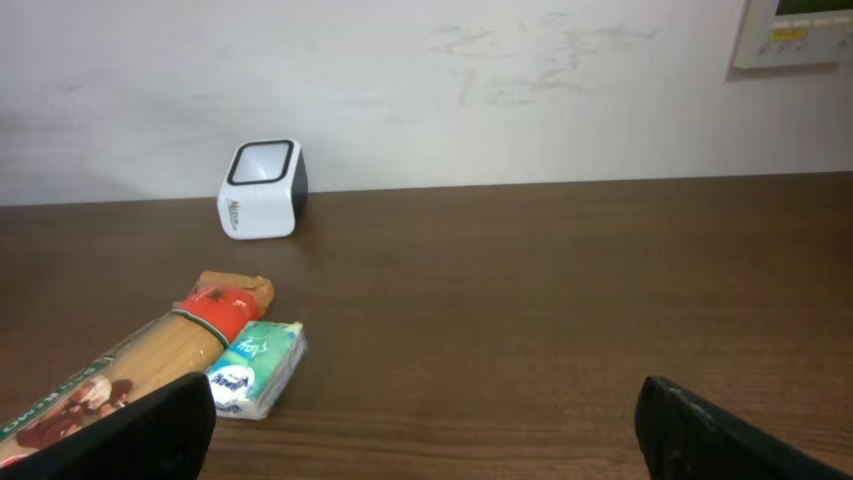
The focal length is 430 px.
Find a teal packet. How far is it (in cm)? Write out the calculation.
Position in the image: (249, 374)
Edges: (222, 415), (283, 324)
Apparent size = √((283 − 222)² + (415 − 324)²) = 110 px
Physical size ≈ 7.5 cm
Distance = focal length × physical size / apparent size = 430 × 7.5 / 110 = 29.3 cm
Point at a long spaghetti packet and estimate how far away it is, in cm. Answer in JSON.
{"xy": [179, 344], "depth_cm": 32.6}
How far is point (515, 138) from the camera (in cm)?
59.3
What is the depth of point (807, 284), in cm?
38.2
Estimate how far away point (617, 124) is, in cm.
57.4
